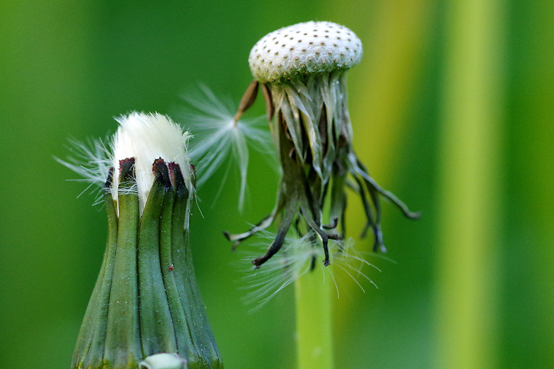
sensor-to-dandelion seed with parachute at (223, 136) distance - 4.2 inches
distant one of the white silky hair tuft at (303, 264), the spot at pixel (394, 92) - the spot at pixel (394, 92)
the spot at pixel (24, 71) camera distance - 5.8 inches
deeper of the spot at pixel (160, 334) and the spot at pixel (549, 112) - the spot at pixel (549, 112)
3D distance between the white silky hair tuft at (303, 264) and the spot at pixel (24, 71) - 2.8 inches
